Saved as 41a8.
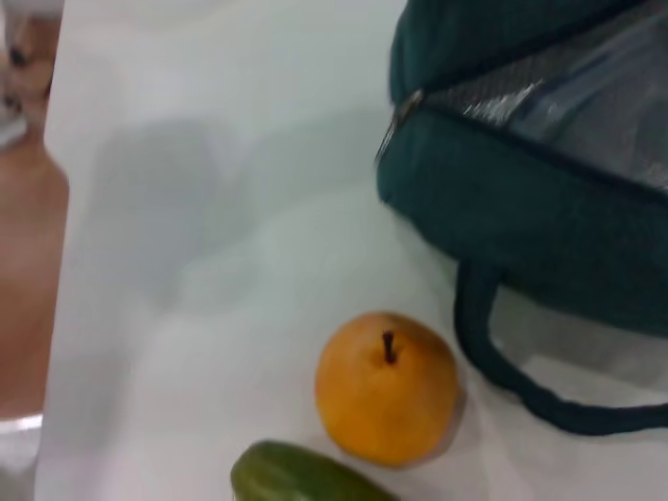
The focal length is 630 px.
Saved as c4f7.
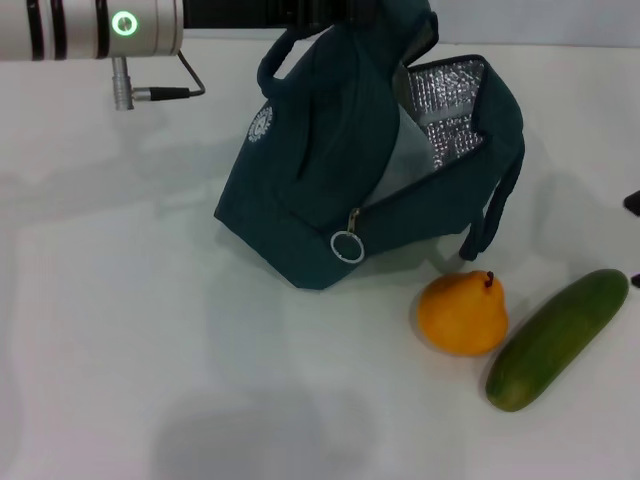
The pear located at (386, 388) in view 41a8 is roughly 7.2 cm across.
